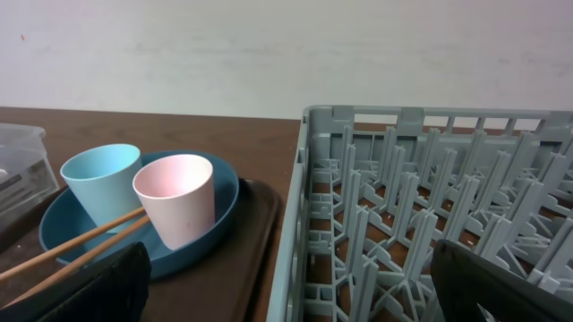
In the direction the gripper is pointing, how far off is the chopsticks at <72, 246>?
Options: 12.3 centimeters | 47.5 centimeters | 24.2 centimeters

12.3 centimeters

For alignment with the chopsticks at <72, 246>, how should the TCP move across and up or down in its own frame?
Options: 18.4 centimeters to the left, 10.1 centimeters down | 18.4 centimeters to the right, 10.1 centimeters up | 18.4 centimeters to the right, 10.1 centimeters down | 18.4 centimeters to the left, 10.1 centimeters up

18.4 centimeters to the left, 10.1 centimeters down

